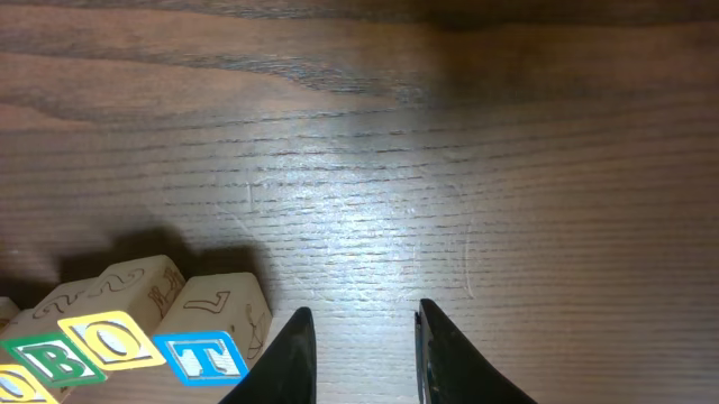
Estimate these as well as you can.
**What's the along-axis gap between the gripper tips and the yellow-faced cube at (116, 314), in cm? A rough figure will do.**
3cm.

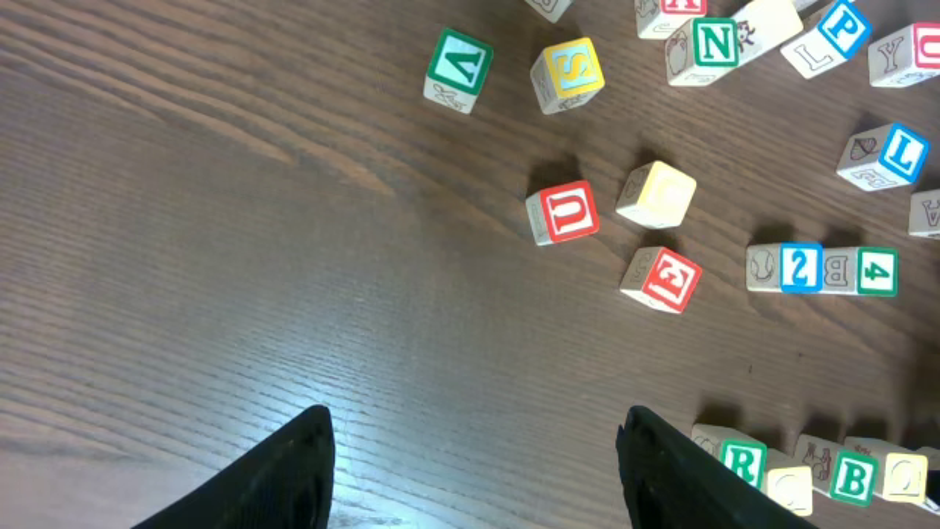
**What's the along-axis gap between the gripper tips and the yellow-faced cube at (657, 193), in cm? A rough figure will do.**
19cm.

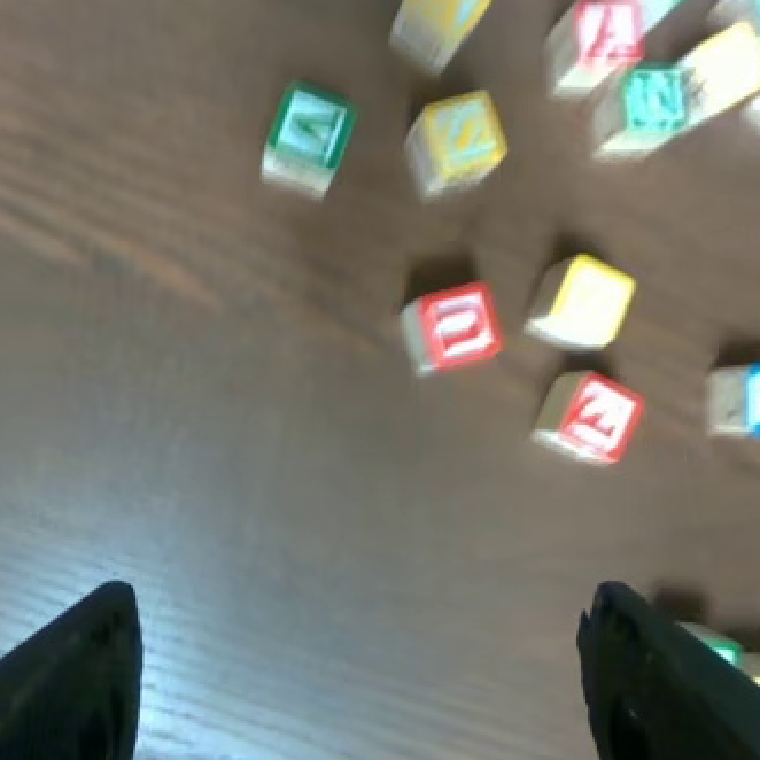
**What's the along-axis gap between the gripper tips and the yellow block at (460, 120), in cm? A rough figure will do.**
26cm.

